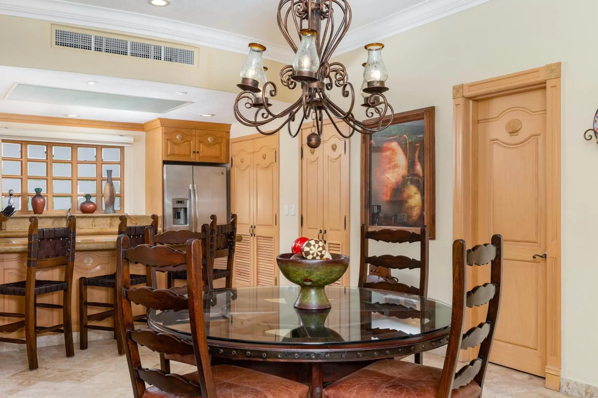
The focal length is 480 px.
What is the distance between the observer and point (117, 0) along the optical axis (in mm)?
3527

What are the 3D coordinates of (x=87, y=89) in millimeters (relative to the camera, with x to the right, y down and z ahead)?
(-1910, -990, 4305)

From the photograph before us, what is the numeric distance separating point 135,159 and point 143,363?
13.5 ft

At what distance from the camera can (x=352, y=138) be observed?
4324 mm

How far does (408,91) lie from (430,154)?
59cm

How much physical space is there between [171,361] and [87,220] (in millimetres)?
3400

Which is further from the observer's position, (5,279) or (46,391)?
(5,279)

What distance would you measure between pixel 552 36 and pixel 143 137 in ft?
18.1

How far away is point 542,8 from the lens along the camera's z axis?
117 inches

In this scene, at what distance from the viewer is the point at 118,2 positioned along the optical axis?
11.7ft

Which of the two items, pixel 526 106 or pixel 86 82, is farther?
pixel 86 82

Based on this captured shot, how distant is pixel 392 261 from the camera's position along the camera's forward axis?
2596mm

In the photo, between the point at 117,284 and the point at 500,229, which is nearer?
the point at 117,284

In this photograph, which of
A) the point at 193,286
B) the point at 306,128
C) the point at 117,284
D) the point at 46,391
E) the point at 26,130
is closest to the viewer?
the point at 193,286

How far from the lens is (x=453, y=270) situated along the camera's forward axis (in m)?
1.39

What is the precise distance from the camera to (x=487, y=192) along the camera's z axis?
3.41 metres

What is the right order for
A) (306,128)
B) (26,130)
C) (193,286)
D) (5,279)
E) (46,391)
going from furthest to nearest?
(26,130), (306,128), (5,279), (46,391), (193,286)

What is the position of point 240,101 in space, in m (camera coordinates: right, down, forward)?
(-0.61, -1.02, 5.02)

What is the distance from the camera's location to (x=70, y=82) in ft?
13.3

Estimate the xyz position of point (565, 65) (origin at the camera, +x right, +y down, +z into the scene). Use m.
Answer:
(1.60, -0.80, 2.87)

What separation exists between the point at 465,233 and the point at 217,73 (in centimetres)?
256

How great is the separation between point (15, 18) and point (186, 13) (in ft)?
4.01

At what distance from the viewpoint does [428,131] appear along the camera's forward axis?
11.9 feet
